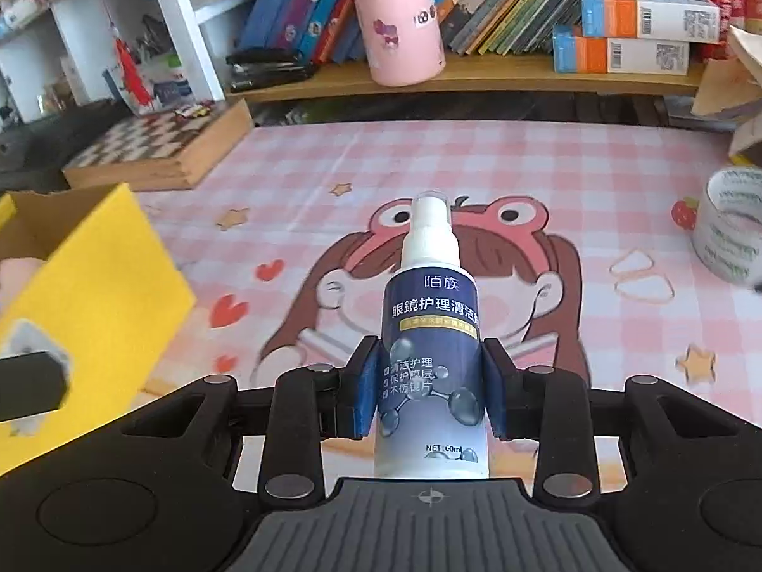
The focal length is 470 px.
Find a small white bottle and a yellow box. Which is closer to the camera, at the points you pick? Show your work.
Small white bottle: at (432, 434), depth: about 10.3 cm
Yellow box: at (109, 296), depth: about 25.7 cm
Compare the depths: 10.3 < 25.7
Answer: small white bottle
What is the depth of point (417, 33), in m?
0.459
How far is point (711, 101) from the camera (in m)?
0.369
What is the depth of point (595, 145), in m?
0.415
